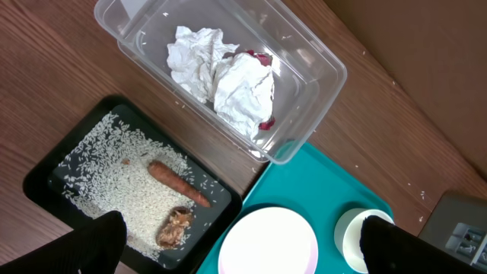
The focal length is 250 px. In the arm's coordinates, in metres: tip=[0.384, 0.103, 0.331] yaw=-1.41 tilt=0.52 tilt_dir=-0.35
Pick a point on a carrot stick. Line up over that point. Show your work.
Carrot stick: pixel (161, 172)
Spot straight below the gripper: (189, 156)
Offset right in the picture ≈ -0.044 m
Offset up in the picture ≈ -0.023 m
Picture right, in the arm's axes = (cos(yaw), sin(yaw)) = (cos(-1.41), sin(-1.41)) = (0.160, -0.987)
Picture up, in the arm's axes = (-sin(yaw), cos(yaw)) = (0.987, 0.160)
Move = offset right × picture right + offset up × picture up = -0.044 × (0.160, -0.987) + (-0.023) × (0.987, 0.160) = (-0.030, 0.040) m
Goal = tip + move = (0.384, 0.103) + (-0.030, 0.040) = (0.354, 0.143) m
Distance to move = √((-0.030)² + 0.040²) = 0.050 m
Lined up already (within 0.02 m)? 0.050 ≥ 0.02, so no
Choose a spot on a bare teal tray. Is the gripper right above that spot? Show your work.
Bare teal tray: pixel (308, 186)
Spot straight below the gripper: (189, 156)
Offset right in the picture ≈ 0.222 m
Offset up in the picture ≈ -0.059 m
Picture right, in the arm's axes = (cos(yaw), sin(yaw)) = (cos(-1.41), sin(-1.41)) = (0.160, -0.987)
Picture up, in the arm's axes = (-sin(yaw), cos(yaw)) = (0.987, 0.160)
Move = offset right × picture right + offset up × picture up = 0.222 × (0.160, -0.987) + (-0.059) × (0.987, 0.160) = (-0.023, -0.229) m
Goal = tip + move = (0.384, 0.103) + (-0.023, -0.229) = (0.361, -0.126) m
Distance to move = √((-0.023)² + (-0.229)²) = 0.230 m
Lined up (within 0.02 m)? 0.230 ≥ 0.02, so no
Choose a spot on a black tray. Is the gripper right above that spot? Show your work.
Black tray: pixel (42, 182)
Spot straight below the gripper: (189, 156)
Offset right in the picture ≈ -0.213 m
Offset up in the picture ≈ -0.037 m
Picture right, in the arm's axes = (cos(yaw), sin(yaw)) = (cos(-1.41), sin(-1.41)) = (0.160, -0.987)
Picture up, in the arm's axes = (-sin(yaw), cos(yaw)) = (0.987, 0.160)
Move = offset right × picture right + offset up × picture up = -0.213 × (0.160, -0.987) + (-0.037) × (0.987, 0.160) = (-0.071, 0.204) m
Goal = tip + move = (0.384, 0.103) + (-0.071, 0.204) = (0.313, 0.307) m
Distance to move = √((-0.071)² + 0.204²) = 0.216 m
Lined up (within 0.02 m)? 0.216 ≥ 0.02, so no
